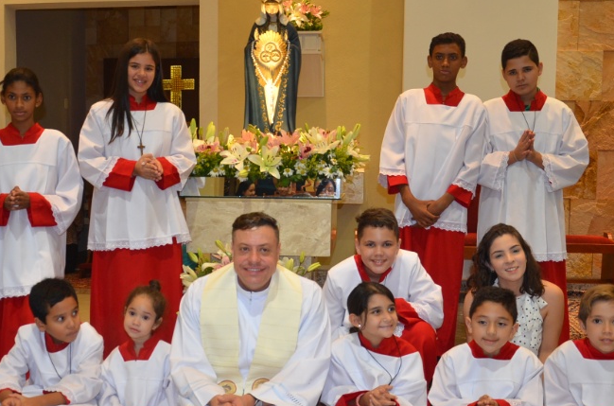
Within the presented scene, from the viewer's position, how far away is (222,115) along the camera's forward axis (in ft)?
27.5

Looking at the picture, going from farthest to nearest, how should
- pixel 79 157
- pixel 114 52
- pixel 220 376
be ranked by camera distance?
pixel 114 52, pixel 79 157, pixel 220 376

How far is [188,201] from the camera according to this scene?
4.82m

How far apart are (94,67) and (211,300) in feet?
26.7

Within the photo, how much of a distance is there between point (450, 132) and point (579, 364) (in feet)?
5.40

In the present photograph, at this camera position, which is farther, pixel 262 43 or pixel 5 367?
pixel 262 43

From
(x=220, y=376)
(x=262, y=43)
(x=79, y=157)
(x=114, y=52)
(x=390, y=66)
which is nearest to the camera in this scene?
(x=220, y=376)

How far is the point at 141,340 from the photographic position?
353 centimetres

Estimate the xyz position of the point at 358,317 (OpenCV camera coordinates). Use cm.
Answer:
(22, 49, 343)

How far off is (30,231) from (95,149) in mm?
613

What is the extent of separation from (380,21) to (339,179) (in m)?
3.62

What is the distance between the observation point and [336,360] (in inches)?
138

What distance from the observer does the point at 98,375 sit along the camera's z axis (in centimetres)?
349

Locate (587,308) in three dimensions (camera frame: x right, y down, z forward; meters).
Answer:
(1.18, 0.45, 3.41)

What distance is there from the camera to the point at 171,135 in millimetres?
4500

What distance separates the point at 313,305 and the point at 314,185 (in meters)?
1.53

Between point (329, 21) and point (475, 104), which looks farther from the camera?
point (329, 21)

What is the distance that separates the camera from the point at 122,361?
353 centimetres

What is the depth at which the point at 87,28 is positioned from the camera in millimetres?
10819

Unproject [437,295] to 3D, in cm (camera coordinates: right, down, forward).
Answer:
(64, 46, 397)

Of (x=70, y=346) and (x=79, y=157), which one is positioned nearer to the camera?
(x=70, y=346)

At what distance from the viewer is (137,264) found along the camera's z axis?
173 inches

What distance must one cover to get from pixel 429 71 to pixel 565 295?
384 cm
